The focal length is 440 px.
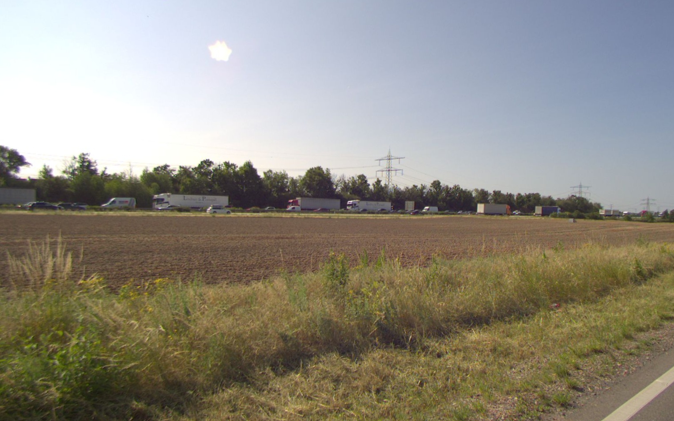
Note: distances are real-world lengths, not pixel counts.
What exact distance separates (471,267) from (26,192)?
309ft

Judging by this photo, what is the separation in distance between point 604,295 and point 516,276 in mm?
2740

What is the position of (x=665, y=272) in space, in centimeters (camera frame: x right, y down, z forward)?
(922, 167, 1190)

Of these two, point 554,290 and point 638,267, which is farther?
point 638,267

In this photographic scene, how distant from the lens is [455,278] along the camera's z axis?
8.22 meters

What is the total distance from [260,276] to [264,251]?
605 centimetres

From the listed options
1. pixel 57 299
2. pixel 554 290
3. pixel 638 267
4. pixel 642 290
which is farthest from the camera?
pixel 638 267

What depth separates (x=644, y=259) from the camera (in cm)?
1180

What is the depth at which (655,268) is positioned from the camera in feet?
38.3

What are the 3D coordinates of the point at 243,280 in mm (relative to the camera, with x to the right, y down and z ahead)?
(-2094, 1516, 9951)

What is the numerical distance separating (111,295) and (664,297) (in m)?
10.0

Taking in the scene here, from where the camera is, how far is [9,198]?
80.7 meters

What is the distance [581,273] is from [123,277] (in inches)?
408

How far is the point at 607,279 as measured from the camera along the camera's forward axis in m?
9.78

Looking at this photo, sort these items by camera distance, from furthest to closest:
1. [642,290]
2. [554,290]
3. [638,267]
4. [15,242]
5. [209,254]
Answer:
1. [15,242]
2. [209,254]
3. [638,267]
4. [642,290]
5. [554,290]

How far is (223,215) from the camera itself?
2882 inches

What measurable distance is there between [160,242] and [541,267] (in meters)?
16.6

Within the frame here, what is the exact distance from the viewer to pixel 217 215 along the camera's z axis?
72.8 m

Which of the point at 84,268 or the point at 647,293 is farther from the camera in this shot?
the point at 84,268

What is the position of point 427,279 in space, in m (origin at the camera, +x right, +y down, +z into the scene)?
(1.63, 1.18, 7.77)

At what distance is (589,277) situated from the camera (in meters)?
9.52

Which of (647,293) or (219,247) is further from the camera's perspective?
(219,247)

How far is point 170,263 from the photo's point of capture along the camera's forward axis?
40.8 feet
